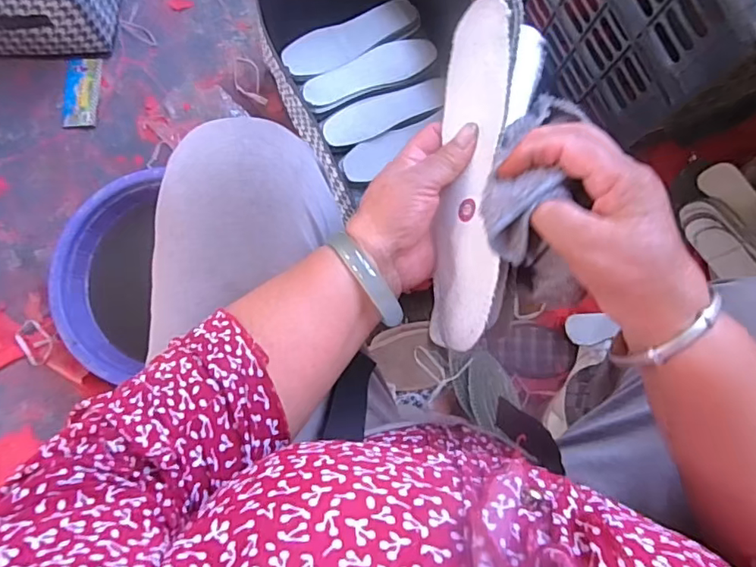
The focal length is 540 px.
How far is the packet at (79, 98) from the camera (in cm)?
89.5
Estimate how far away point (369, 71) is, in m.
0.851
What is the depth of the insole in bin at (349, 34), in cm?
88.2
